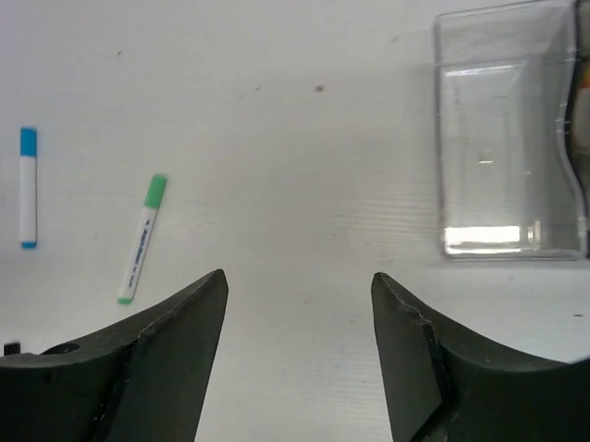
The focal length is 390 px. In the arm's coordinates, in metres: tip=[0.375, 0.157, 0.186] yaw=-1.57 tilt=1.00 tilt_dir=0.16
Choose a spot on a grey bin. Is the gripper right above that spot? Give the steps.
Grey bin: pixel (501, 160)
Where the gripper would land: (355, 279)
Offset right in the image ≈ 0.113 m
Offset up in the image ≈ 0.092 m
Image right, in the arm's axes = (cos(yaw), sin(yaw)) = (cos(-1.57), sin(-1.57)) = (0.001, -1.000)
Image up, in the arm's axes = (-sin(yaw), cos(yaw)) = (1.000, 0.001)
Move = offset right × image right + offset up × image up = 0.113 × (0.001, -1.000) + 0.092 × (1.000, 0.001) = (0.092, -0.113) m
Target = tip + move = (0.375, 0.157) + (0.092, -0.113) = (0.467, 0.044) m
Distance to move = √(0.092² + (-0.113)²) = 0.146 m
Lined up (within 0.02 m)? 0.146 ≥ 0.02, so no
